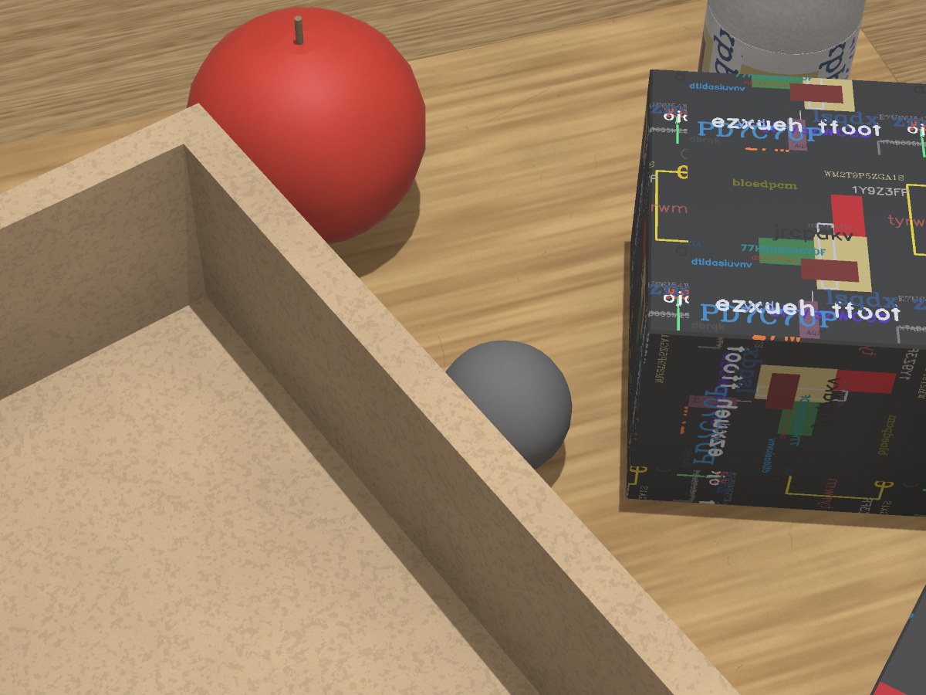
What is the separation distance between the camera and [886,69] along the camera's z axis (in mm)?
717

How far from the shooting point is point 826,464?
1.854 ft

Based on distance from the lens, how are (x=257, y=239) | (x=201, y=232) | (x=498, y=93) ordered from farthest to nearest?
1. (x=498, y=93)
2. (x=201, y=232)
3. (x=257, y=239)

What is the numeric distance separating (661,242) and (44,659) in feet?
0.716

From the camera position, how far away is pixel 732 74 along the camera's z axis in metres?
0.592

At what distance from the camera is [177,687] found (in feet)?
1.769

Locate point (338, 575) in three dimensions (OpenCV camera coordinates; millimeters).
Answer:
(-38, 69, 564)

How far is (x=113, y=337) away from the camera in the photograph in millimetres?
620

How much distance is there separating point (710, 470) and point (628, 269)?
103 millimetres

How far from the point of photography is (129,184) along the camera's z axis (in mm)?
577

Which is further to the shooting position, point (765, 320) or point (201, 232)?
point (201, 232)

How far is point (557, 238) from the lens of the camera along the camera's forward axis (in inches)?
25.92

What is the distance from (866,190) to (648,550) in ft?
0.420

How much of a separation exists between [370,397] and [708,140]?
0.132 m

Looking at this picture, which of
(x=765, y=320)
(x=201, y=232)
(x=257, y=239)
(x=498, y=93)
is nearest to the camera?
(x=765, y=320)

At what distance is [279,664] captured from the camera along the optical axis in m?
0.544

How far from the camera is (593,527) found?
580 mm

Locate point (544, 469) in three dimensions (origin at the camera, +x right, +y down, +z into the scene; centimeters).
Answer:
(2.6, 3.9, 59.4)

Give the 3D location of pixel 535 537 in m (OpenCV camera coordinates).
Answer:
(0.019, 0.050, 0.487)

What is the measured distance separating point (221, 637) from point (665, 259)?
0.562 ft

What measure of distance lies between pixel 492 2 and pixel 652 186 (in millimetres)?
1433

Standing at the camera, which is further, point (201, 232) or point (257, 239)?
point (201, 232)

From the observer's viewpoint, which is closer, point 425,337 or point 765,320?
point 765,320
